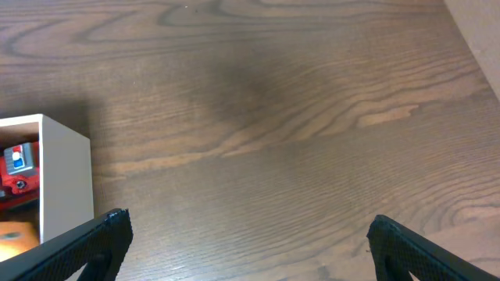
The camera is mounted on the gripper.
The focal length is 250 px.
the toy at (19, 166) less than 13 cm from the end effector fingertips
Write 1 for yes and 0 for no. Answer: 0
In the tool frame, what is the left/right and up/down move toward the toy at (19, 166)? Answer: left: 24.7 cm and down: 6.8 cm
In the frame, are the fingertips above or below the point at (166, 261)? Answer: above
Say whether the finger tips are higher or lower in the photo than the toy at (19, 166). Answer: lower
